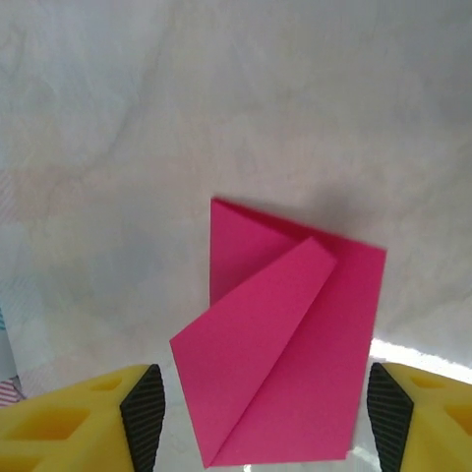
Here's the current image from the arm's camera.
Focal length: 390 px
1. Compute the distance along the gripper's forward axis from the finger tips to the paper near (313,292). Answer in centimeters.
5.9 cm
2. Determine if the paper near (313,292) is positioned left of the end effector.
No
